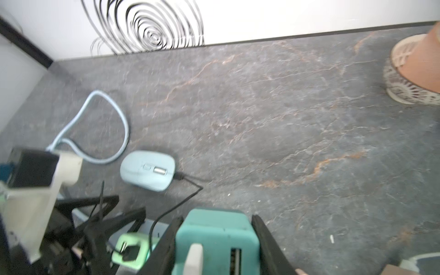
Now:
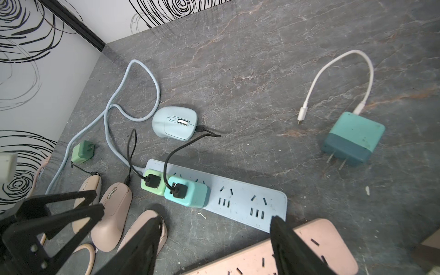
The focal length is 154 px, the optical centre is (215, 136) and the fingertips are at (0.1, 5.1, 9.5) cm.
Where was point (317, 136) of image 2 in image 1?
[289, 188]
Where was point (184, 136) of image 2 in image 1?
[161, 187]
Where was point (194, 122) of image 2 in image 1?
[172, 170]
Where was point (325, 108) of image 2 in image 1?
[292, 161]
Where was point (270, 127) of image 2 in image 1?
[248, 177]
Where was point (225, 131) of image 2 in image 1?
[205, 179]
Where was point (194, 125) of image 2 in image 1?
[172, 174]
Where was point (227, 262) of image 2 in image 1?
out of view
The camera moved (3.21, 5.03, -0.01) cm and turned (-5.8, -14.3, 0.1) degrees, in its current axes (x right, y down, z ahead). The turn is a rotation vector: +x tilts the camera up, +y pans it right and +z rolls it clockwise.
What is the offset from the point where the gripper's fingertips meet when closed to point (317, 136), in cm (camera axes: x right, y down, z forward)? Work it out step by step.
In image 1: (289, 188)
Lens distortion: small, but non-square pixels can throw off triangulation
Estimated depth ≈ 20.7 cm
Right of the camera = (x - centre x) * depth / focal length = (317 - 215) * 20.7 / 154 = 13.7 cm
Down from the camera = (y - centre y) * depth / focal length = (136 - 136) * 20.7 / 154 = 0.0 cm
Offset = (right, down, depth) - fingertips = (13.7, 0.0, 20.7) - (0.1, 5.1, 9.5) = (13.6, -5.1, 11.2) cm
Is that point where the fingertips would close? no
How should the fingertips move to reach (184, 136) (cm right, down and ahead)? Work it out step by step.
In image 1: (161, 187)
Lens distortion: small, but non-square pixels can throw off triangulation
Estimated depth ≈ 27.3 cm
Right of the camera = (x - centre x) * depth / focal length = (184 - 215) * 27.3 / 154 = -5.5 cm
Down from the camera = (y - centre y) * depth / focal length = (136 - 136) * 27.3 / 154 = 0.0 cm
Offset = (right, down, depth) - fingertips = (-5.5, 0.0, 27.3) - (0.1, 5.1, 9.5) = (-5.6, -5.1, 17.8) cm
Is that point where the fingertips would close? no
